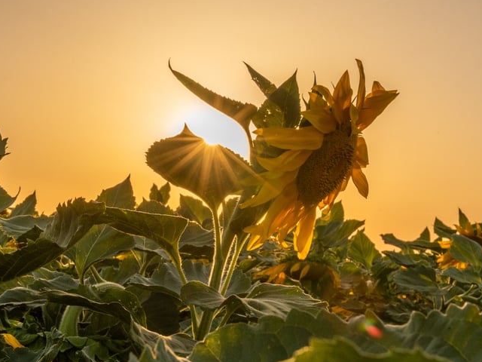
Length of the sunflower center disc @ <326, 167>? [millimeters] -> Approximately 106 mm
longest dimension the sunflower @ <315, 161>
[millimeters] -> Approximately 252 mm
Which of the sunflower leaf @ <12, 260> and the sunflower @ <315, 161> is at the front, depth-wise? -> The sunflower leaf
Calculate the distance from the sunflower @ <315, 161> to the curled leaf @ <199, 166>. [millimeters] -> Approximately 217 mm
From the camera, how far is the curled leaf @ <199, 166>? [millimeters] -> Approximately 809 mm
